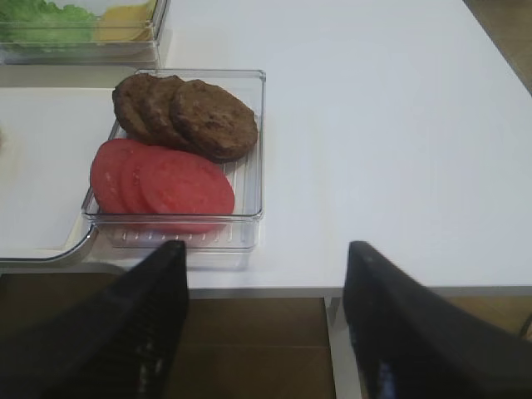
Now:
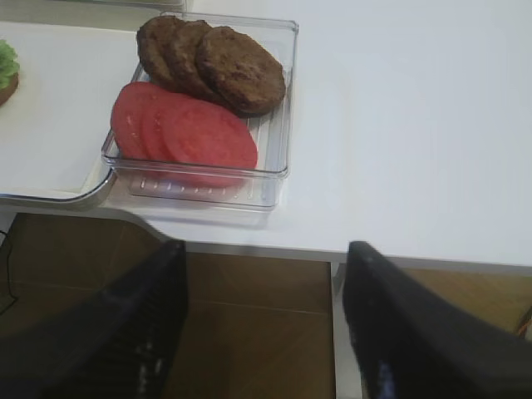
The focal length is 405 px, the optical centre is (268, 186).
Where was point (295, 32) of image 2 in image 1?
[263, 80]
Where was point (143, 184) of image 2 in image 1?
[124, 237]
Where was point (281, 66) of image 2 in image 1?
[252, 111]
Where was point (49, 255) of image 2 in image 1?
[38, 310]
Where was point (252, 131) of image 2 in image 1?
[228, 176]
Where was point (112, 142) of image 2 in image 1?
[92, 199]
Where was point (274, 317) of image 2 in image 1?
[271, 354]
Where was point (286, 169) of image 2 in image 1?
[261, 211]
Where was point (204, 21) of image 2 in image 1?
[176, 76]
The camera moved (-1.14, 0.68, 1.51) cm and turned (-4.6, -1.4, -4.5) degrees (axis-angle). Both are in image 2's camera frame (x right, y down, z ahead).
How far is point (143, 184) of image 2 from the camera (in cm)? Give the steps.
Match in image 1: (124, 237)
Lens distortion: small
Corrected for the turn = (124, 237) rotated by (4.6, 1.4, 4.5) degrees = (134, 193)
Parallax in x = 134 - 143 = -9 px, too small to triangulate
Depth by eye ≈ 31.3 cm
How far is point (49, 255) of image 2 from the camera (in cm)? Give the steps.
Match in image 1: (38, 310)
Lens distortion: small
Corrected for the turn = (38, 310) rotated by (4.6, 1.4, 4.5) degrees = (48, 257)
Parallax in y = 257 - 255 = 2 px, too small to triangulate
Depth by eye ≈ 113.9 cm
